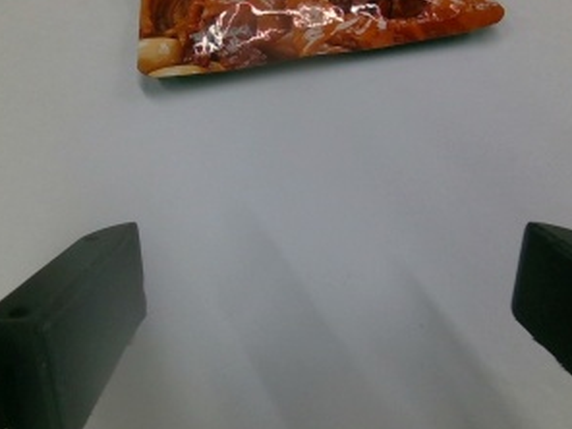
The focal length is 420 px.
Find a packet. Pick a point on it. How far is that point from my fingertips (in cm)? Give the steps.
Where the fingertips would meet: at (322, 238), depth ~ 11.2 cm
Packet: at (217, 26), depth ~ 18.1 cm
Forward = object depth - fingertip depth = 18.1 - 11.2 = 6.9 cm
Right of the fingertips ~ -4.0 cm
Down from the fingertips ~ -8.8 cm
Distance = sqrt(forward**2 + right**2 + down**2) = sqrt(6.9**2 + (-4.0)**2 + (-8.8)**2) = 11.9 cm
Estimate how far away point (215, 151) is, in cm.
16.3
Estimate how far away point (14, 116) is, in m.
0.180
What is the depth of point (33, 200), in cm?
15.8
